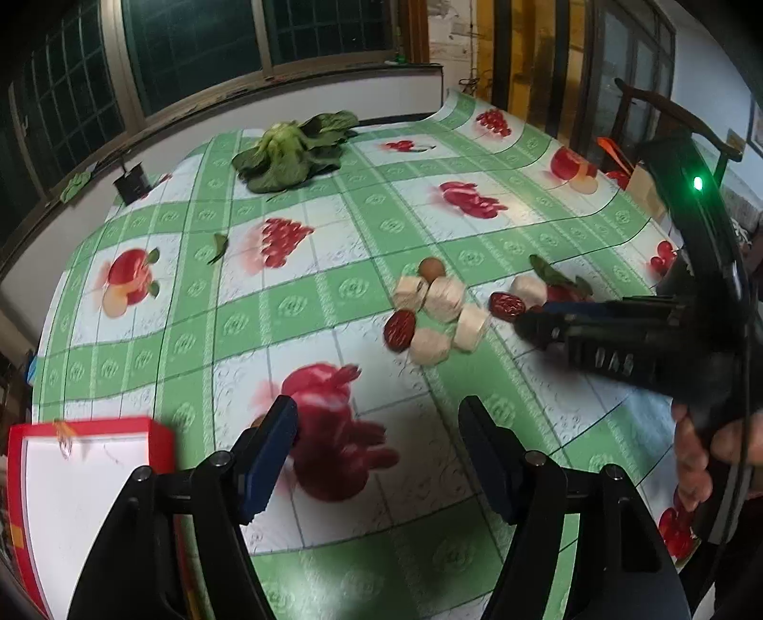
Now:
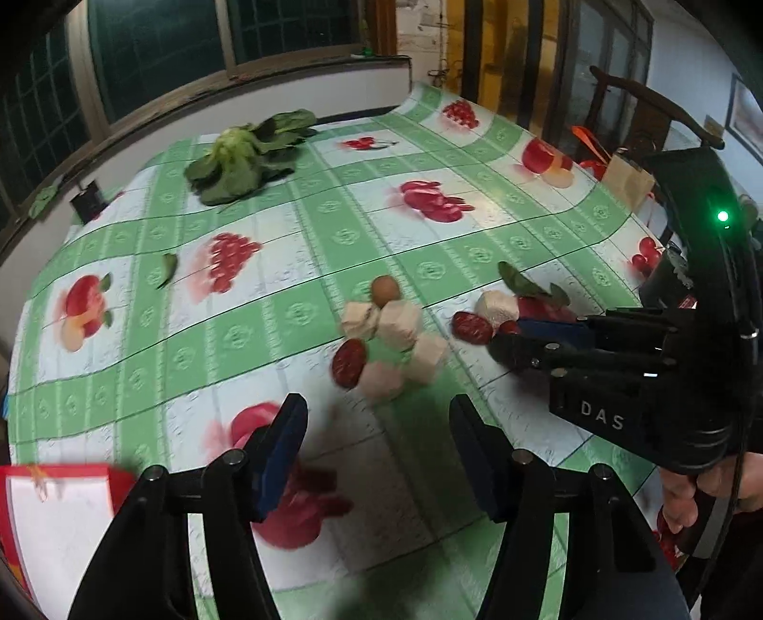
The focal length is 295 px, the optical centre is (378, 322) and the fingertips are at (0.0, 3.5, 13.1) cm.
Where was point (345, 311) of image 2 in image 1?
[397, 285]
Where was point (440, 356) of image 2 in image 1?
[483, 324]
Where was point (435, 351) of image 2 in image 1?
[478, 319]
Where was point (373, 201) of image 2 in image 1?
[415, 197]
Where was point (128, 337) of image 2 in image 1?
[176, 306]
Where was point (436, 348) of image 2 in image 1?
[479, 316]
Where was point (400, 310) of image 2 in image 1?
[448, 284]
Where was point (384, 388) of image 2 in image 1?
[431, 353]
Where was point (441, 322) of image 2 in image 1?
[480, 301]
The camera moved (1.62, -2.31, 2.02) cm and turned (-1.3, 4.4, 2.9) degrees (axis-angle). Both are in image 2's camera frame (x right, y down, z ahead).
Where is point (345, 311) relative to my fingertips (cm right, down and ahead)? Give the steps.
Match in image 1: (397, 285)
Lens distortion: small
Corrected for the turn = (397, 285) rotated by (1.3, -4.4, -2.9) degrees = (372, 278)
Parallax in y = 278 − 311 = -33 px
Pixels from centre = 278 − 322 = -44 px
Depth = (focal length × move down − pixels from centre × move ahead) ÷ parallax = (295 × (-2.31) − (-44) × 2.02) ÷ (-33) = (-681.45 − (-88.88)) ÷ (-33) = -592.57 ÷ (-33) = 18.0 cm
Right of the camera = (x − centre x) × depth ÷ focal length = (345 − 378) × 18.0 ÷ 295 = -2.0 cm
Down from the camera = (y − centre y) × depth ÷ focal length = (311 − 322) × 18.0 ÷ 295 = -0.7 cm
From the fingertips = (right, down, depth) − fingertips = (-2.0, -0.7, 18.0) − (0.0, 3.5, 13.1) = (-2.0, -4.2, 4.9) cm
Is that point where the fingertips would close? no
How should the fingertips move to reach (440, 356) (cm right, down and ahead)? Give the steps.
Match in image 1: (483, 324)
Lens distortion: small
Corrected for the turn = (483, 324) rotated by (1.3, -4.4, -2.9) degrees = (458, 313)
Parallax in y = 313 − 356 = -43 px
Pixels from centre = 313 − 322 = -9 px
Depth = (focal length × move down − pixels from centre × move ahead) ÷ parallax = (295 × (-2.31) − (-9) × 2.02) ÷ (-43) = (-681.45 − (-18.18)) ÷ (-43) = -663.27 ÷ (-43) = 15.4 cm
Right of the camera = (x − centre x) × depth ÷ focal length = (440 − 378) × 15.4 ÷ 295 = 3.2 cm
Down from the camera = (y − centre y) × depth ÷ focal length = (356 − 322) × 15.4 ÷ 295 = 1.8 cm
From the fingertips = (right, down, depth) − fingertips = (3.2, 1.8, 15.4) − (0.0, 3.5, 13.1) = (3.2, -1.7, 2.3) cm
Is that point where the fingertips would close? no
